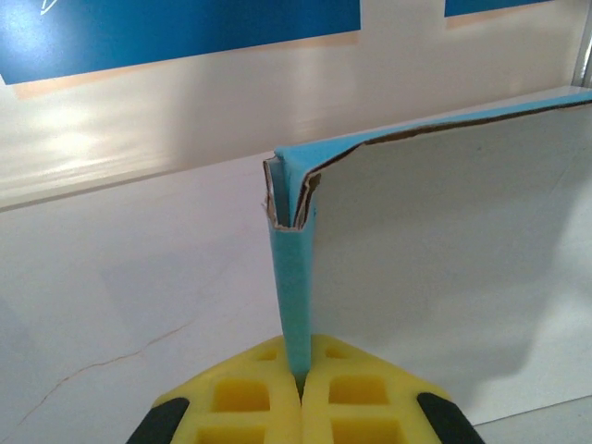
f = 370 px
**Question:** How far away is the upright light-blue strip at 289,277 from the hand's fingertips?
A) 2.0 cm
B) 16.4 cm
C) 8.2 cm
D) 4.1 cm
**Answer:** D

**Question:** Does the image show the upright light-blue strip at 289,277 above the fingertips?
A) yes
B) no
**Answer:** A

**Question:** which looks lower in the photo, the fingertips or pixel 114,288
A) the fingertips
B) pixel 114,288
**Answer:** A

